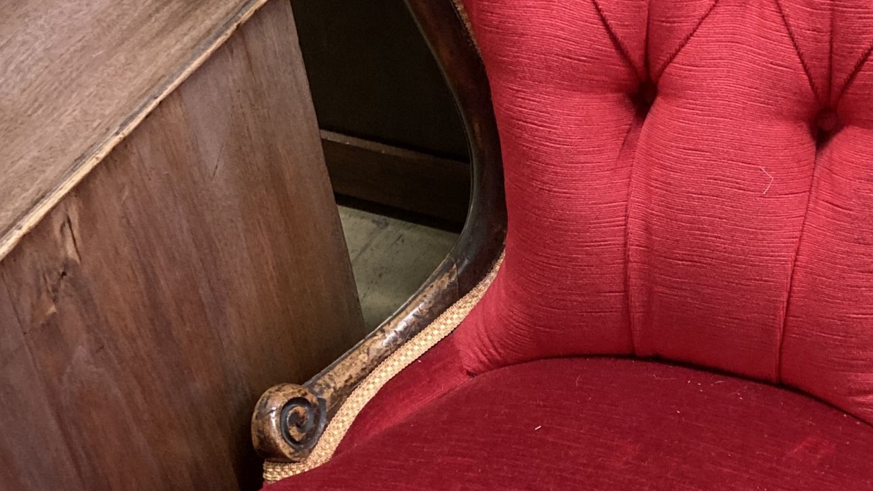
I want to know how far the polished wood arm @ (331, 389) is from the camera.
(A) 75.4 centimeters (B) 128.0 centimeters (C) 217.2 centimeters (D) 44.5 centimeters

(B)

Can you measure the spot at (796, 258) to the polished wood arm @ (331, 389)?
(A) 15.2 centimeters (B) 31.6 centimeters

(B)

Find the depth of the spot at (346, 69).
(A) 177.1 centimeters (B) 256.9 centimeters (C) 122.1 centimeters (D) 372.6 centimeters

(A)

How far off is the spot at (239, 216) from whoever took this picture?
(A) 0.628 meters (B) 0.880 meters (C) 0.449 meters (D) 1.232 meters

(D)

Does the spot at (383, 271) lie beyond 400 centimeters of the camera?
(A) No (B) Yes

(A)

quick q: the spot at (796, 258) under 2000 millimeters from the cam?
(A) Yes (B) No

(A)

